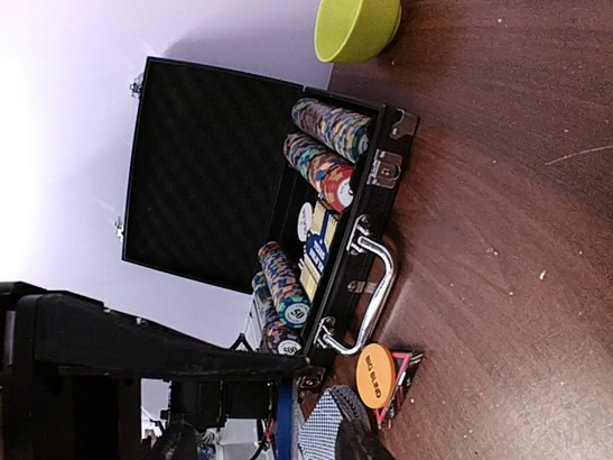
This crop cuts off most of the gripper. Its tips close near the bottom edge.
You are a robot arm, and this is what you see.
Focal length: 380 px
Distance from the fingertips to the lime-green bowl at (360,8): 29.5 cm.
